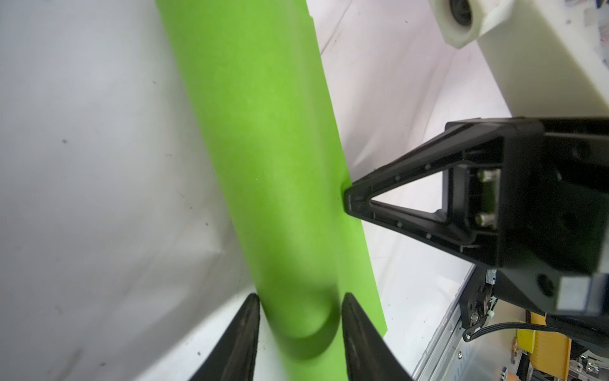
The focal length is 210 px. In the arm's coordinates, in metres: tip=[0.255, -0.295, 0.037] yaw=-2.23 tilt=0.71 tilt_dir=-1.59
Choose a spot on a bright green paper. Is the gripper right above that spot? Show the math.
Bright green paper: pixel (246, 50)
Going straight down, the gripper lands at: (299, 308)
Gap right in the picture ≈ -0.025 m
Gap up in the picture ≈ 0.092 m
Picture right, in the arm's axes = (cos(yaw), sin(yaw)) = (cos(-2.23), sin(-2.23)) = (-0.612, -0.790)
Picture up, in the arm's axes = (-sin(yaw), cos(yaw)) = (0.790, -0.612)
Move = gap right * picture right + gap up * picture up = -0.025 * (-0.612, -0.790) + 0.092 * (0.790, -0.612) = (0.088, -0.037) m
Target = tip + move = (0.255, -0.295) + (0.088, -0.037) = (0.343, -0.332) m
Length of the move = sqrt(0.088^2 + (-0.037)^2) = 0.095 m
Lined up (within 0.02 m)? 0.095 >= 0.02, so no
